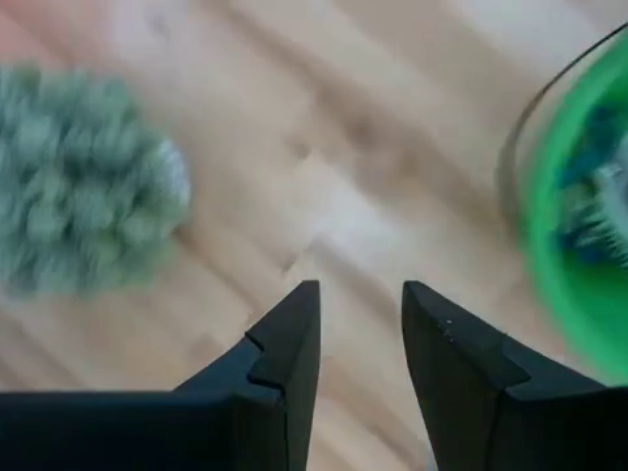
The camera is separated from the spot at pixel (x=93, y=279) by 25.0 cm.
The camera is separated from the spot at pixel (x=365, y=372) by 33.3 cm.
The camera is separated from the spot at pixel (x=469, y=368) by 6.5 cm.
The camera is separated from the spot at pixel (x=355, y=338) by 33.1 cm.
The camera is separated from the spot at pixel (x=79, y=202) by 23.1 cm.
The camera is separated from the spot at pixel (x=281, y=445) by 6.1 cm.
